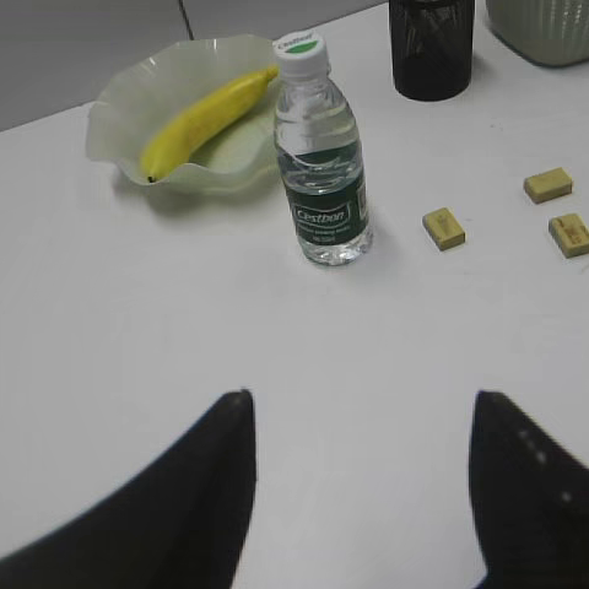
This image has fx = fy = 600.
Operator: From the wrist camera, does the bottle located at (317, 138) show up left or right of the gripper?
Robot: left
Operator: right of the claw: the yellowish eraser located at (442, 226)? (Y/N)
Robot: Y
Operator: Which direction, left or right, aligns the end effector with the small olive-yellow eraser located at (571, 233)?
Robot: right
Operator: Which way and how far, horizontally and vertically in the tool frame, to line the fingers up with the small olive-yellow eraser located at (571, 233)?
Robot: 15.9 centimeters right / 5.6 centimeters down
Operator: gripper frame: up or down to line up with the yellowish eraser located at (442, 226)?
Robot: down
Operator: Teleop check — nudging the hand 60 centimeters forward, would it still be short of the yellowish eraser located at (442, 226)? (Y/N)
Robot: N
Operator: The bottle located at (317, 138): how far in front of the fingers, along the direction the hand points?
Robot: 28.7 centimeters
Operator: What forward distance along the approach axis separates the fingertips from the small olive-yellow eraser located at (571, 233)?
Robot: 32.5 centimeters
